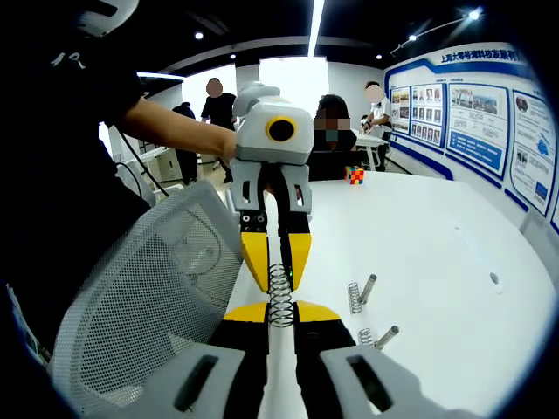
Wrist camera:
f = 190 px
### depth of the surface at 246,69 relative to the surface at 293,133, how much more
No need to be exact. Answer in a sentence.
The camera's distance to the surface at 246,69 is greater than its distance to the surface at 293,133 by 339 centimetres.

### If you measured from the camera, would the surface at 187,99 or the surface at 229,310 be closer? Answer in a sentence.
Of the two, the surface at 187,99 and the surface at 229,310, the one nearest the camera is the surface at 229,310.

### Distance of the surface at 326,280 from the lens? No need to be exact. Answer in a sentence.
The surface at 326,280 is at a depth of 29 centimetres.

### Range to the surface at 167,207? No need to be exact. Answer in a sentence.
Looking through the camera, the surface at 167,207 is about 26 centimetres away.

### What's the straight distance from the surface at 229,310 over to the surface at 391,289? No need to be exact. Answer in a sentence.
Going straight from the surface at 229,310 to the surface at 391,289 covers 27 centimetres.

